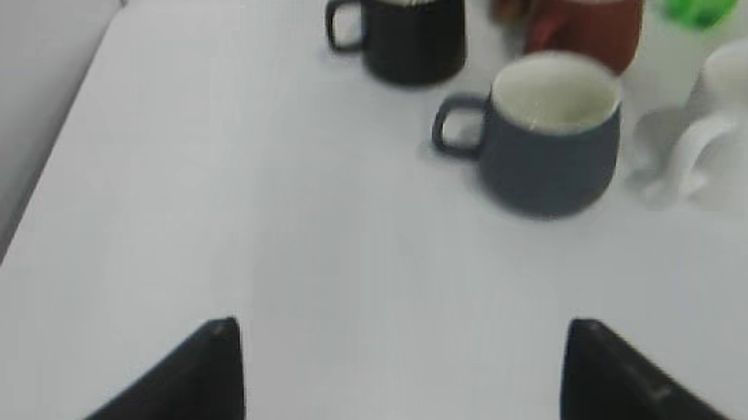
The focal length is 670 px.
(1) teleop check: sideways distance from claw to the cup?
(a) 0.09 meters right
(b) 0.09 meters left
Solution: a
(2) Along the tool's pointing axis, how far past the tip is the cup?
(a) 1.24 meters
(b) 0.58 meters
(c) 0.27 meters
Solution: c
